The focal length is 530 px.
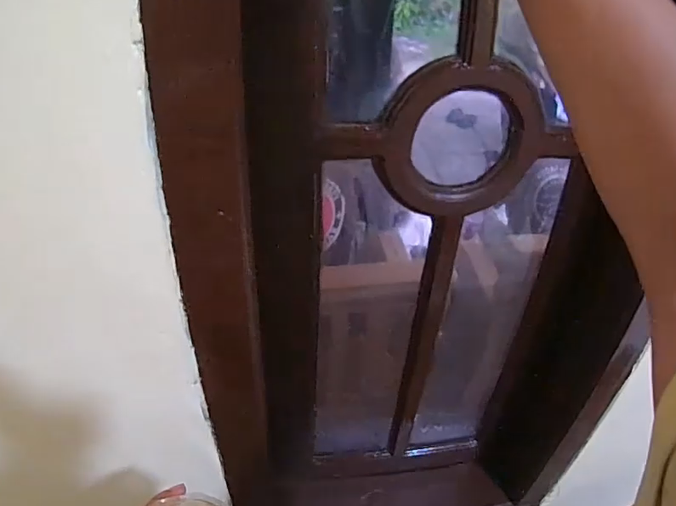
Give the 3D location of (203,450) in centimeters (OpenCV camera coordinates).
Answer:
(-14.1, 21.2, 52.0)

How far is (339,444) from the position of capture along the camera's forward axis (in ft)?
4.614

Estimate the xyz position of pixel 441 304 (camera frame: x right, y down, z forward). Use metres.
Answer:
(0.118, 0.059, 0.589)

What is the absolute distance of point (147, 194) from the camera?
0.331 m

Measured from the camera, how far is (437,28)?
406mm

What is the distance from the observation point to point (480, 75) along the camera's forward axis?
1.392 ft

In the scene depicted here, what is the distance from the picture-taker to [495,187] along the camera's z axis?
493 millimetres

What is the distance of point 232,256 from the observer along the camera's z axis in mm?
378

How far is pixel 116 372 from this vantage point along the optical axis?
0.425m

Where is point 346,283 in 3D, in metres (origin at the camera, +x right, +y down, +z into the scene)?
(0.020, 0.072, 1.247)

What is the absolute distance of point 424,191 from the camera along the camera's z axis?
48.6 cm

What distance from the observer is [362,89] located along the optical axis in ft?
1.401
